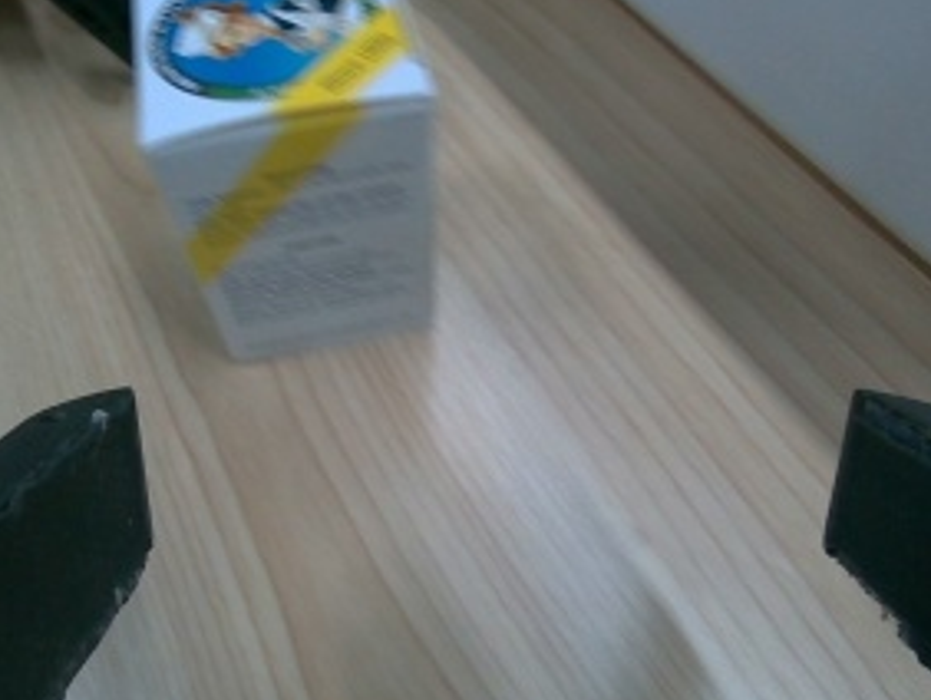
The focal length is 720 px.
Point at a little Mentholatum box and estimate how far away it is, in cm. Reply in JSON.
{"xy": [285, 84], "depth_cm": 11.5}
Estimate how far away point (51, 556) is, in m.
0.067
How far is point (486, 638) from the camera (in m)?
0.129
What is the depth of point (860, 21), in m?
0.155
